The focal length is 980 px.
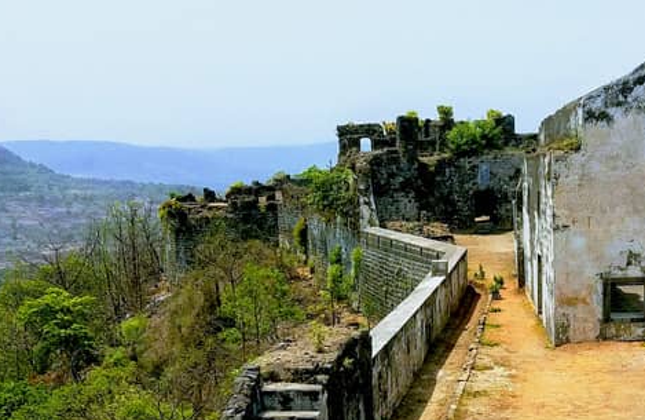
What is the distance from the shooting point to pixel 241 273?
30228 mm

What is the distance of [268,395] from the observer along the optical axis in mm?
8505

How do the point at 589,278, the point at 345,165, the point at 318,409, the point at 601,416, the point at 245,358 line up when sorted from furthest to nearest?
1. the point at 345,165
2. the point at 245,358
3. the point at 589,278
4. the point at 601,416
5. the point at 318,409

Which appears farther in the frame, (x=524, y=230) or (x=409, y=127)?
(x=409, y=127)

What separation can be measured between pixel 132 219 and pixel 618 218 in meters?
27.6

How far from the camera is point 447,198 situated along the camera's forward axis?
37767mm

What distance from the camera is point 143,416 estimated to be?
1322 cm

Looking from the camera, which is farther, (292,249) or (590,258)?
(292,249)

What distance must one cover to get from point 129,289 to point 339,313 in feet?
60.2

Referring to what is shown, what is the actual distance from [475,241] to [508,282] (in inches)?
338

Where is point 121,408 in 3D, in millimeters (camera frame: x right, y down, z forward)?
(-2709, 2695, 13526)

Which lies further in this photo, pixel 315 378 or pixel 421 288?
pixel 421 288

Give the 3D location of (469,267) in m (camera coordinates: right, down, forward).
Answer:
(4.19, 1.64, 27.70)

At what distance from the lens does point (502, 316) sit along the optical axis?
2076 cm

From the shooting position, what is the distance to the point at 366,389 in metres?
10.3

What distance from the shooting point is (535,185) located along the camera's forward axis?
21221mm

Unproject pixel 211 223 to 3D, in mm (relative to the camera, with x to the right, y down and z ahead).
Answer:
(-4120, 547, 37529)

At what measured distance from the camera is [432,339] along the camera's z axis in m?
17.6

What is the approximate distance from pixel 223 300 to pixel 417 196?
12.1 m

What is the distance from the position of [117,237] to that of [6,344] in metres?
12.2

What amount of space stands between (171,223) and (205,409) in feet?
67.6

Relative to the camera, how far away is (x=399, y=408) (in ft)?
44.4

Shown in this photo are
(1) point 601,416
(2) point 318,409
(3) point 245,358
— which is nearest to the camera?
(2) point 318,409
